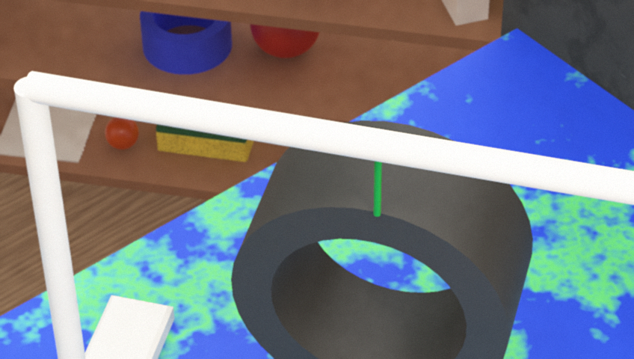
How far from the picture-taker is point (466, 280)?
2.203ft

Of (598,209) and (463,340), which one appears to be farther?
(598,209)

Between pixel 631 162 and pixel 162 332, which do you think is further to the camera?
pixel 631 162

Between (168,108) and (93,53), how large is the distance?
156.5 centimetres

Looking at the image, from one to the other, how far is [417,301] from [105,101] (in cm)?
17.1

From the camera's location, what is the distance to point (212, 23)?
2208 millimetres

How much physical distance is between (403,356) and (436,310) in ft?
0.08

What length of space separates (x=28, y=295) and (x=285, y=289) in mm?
1441

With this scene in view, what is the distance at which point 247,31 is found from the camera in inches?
87.32

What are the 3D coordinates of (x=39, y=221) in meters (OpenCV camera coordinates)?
(-0.105, 0.016, 0.702)

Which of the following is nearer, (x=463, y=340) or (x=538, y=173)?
(x=538, y=173)

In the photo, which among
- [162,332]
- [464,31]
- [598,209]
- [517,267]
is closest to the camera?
[517,267]

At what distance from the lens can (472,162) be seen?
2.054ft

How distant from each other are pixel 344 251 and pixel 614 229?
0.432 feet

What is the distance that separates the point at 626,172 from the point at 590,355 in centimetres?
23.8

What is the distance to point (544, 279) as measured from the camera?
0.88 m

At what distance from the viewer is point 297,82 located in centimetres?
215.0

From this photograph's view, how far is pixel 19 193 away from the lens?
2.25 metres

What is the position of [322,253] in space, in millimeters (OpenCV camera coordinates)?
(2, 30, 752)

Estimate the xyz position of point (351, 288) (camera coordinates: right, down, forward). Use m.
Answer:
(0.014, 0.044, 0.753)

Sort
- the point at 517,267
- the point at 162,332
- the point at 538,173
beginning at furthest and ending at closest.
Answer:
the point at 162,332
the point at 517,267
the point at 538,173

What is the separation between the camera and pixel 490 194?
688 millimetres

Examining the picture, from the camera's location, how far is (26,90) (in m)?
0.66
